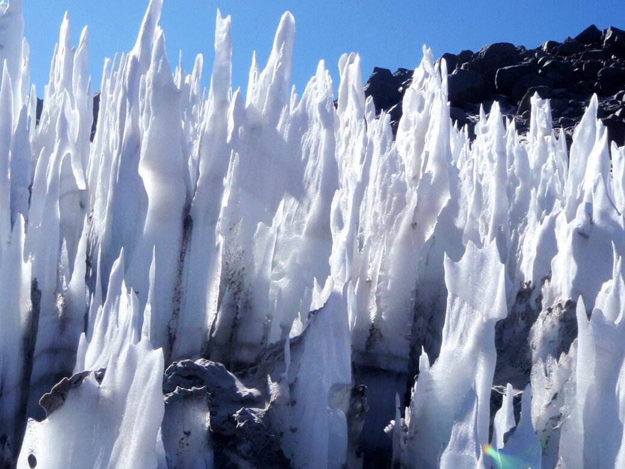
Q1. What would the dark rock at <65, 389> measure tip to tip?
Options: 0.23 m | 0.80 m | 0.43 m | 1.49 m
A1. 0.23 m

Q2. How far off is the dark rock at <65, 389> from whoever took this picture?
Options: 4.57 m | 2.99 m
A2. 2.99 m

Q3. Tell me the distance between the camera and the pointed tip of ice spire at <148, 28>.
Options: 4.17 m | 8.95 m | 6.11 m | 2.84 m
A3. 4.17 m

